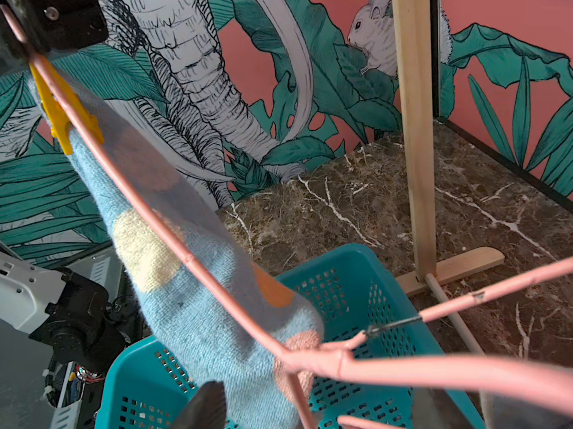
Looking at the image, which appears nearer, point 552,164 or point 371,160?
point 552,164

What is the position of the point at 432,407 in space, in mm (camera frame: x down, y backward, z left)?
(43, -78, -35)

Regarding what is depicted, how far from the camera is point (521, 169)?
57.7 cm

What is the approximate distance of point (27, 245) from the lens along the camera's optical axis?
30.50 inches

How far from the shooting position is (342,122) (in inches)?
30.47

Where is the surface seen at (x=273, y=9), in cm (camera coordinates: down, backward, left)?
(-35.2, -61.3, 2.2)

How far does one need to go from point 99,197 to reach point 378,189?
53.8 cm

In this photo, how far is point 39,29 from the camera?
172 millimetres

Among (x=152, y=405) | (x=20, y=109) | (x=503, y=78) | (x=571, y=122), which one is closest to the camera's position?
(x=152, y=405)

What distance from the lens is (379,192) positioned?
0.64m

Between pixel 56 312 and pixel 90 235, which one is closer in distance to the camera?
pixel 56 312

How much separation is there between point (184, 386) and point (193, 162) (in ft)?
1.41

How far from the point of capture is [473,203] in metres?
0.55

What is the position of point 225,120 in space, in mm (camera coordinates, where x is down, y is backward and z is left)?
(-183, -709, 124)

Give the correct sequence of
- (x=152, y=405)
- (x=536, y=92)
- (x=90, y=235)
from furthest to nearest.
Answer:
(x=90, y=235) → (x=536, y=92) → (x=152, y=405)

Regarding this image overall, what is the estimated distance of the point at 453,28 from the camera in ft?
2.08

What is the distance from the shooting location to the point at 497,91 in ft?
1.91

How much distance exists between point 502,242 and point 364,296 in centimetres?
23.3

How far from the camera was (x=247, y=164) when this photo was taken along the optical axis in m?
0.78

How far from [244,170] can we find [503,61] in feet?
1.80

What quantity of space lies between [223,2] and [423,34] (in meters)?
0.44

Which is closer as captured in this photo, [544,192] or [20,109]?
[544,192]
